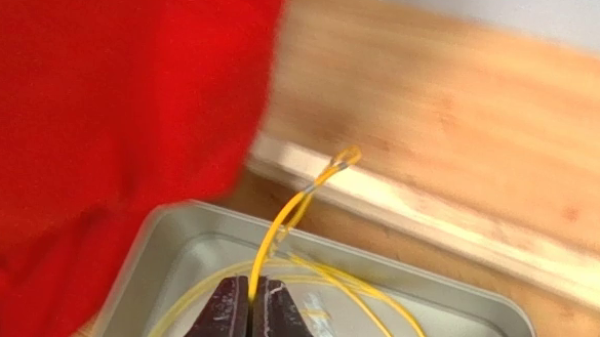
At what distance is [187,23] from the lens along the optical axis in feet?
0.777

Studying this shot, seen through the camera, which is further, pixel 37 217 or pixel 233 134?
pixel 233 134

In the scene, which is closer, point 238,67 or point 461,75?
point 238,67

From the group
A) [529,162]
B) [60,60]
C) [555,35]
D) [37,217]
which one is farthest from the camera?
[555,35]

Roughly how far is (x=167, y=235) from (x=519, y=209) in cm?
18.4

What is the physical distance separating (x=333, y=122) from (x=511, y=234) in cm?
12.7

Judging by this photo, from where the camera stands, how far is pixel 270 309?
117 mm

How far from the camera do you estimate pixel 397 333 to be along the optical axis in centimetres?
33.2

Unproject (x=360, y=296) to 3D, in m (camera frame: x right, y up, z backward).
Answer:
(0.031, -0.067, -0.342)

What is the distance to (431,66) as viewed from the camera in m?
0.399

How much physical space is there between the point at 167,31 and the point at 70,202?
0.253 ft

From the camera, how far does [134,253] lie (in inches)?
12.11

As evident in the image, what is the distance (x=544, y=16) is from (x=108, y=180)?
258 millimetres

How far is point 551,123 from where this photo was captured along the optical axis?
0.375 meters

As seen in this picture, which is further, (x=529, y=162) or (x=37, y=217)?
(x=529, y=162)

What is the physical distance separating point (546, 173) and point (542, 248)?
73 millimetres

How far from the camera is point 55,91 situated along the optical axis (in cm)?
22.1

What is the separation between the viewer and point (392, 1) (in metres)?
0.422

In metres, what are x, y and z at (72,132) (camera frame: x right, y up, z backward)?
(-0.083, 0.013, -0.237)

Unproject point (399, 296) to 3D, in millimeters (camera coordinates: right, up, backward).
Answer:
(50, -65, -336)

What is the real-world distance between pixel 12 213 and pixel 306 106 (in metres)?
0.201

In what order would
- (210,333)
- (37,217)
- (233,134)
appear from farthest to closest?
(233,134) → (37,217) → (210,333)

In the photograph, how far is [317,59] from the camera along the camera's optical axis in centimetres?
41.1
